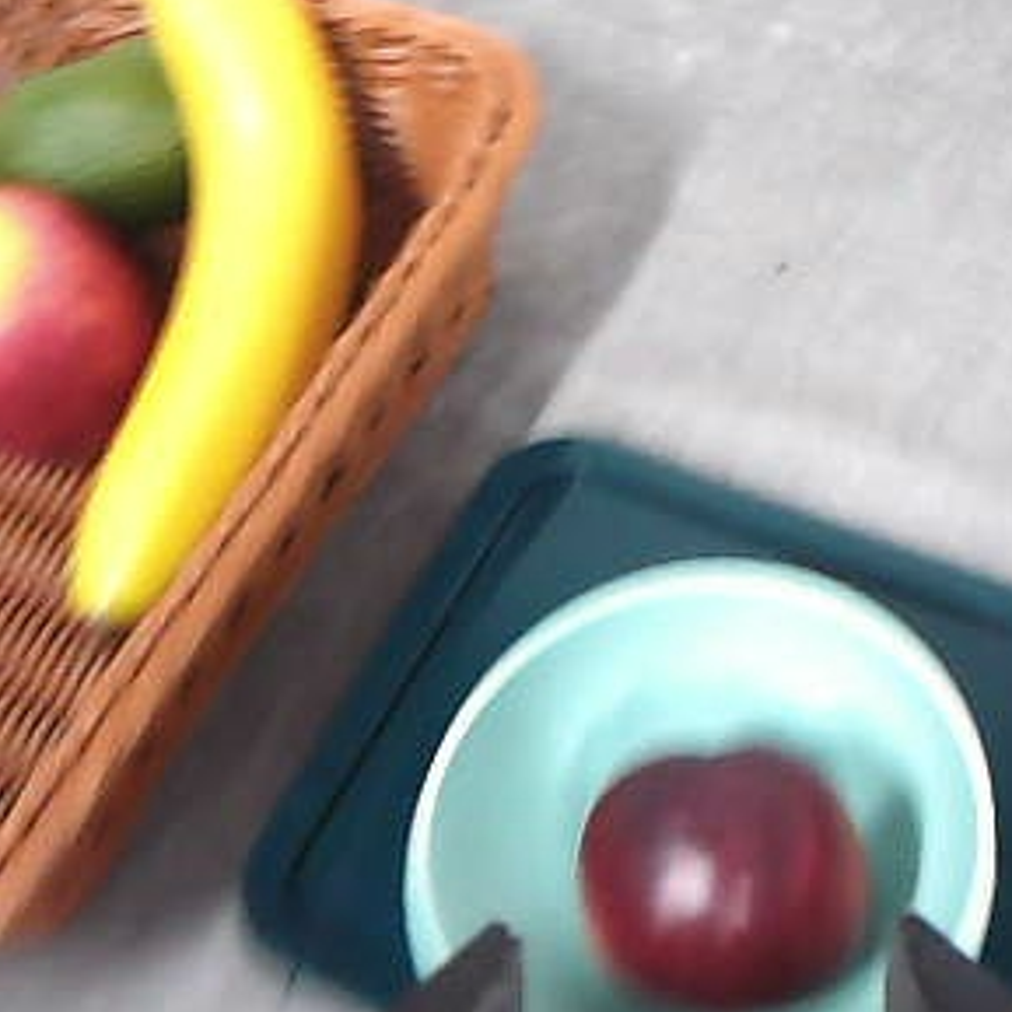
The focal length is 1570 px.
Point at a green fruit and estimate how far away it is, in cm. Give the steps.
Pixel: (92, 127)
Edge pixels: (51, 71), (105, 219)
Span in pixels = sqrt((105 - 51)**2 + (219 - 71)**2) = 158 px
Physical span ~ 4.3 cm
Depth = focal length * physical span / span in pixels = 1570 * 4.3 / 158 = 42.7 cm
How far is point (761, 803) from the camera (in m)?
0.314
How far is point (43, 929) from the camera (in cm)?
39.3
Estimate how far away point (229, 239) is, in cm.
40.9
